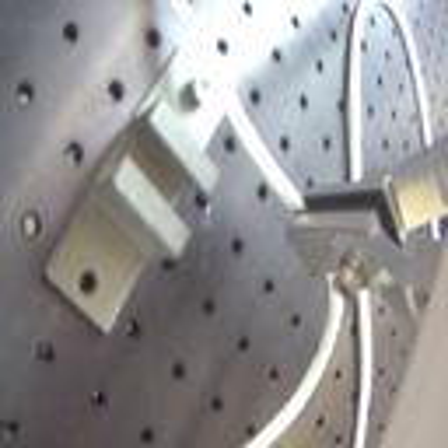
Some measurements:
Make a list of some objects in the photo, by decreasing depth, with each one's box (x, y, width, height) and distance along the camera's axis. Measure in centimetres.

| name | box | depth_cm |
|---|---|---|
| white cable | [354, 290, 20, 158] | 22.6 |
| white cable | [346, 0, 95, 238] | 21.9 |
| metal bracket | [46, 49, 178, 283] | 12.1 |

